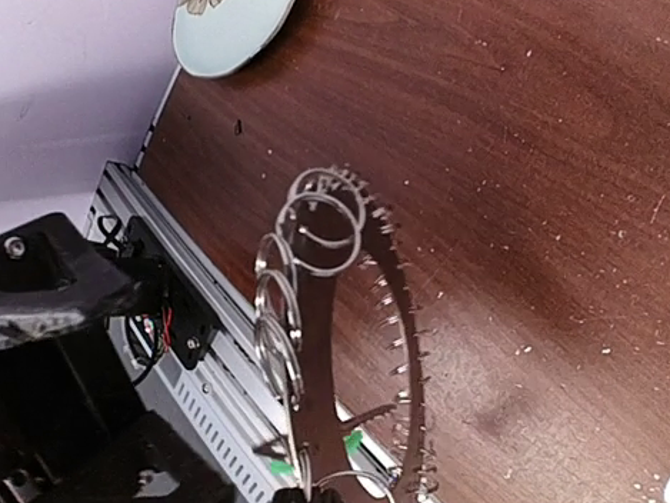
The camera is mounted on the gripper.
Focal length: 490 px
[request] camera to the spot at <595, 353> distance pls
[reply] 25.9 cm
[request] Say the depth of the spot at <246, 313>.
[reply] 43.0 cm
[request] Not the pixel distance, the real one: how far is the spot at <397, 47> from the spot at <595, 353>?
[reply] 25.8 cm
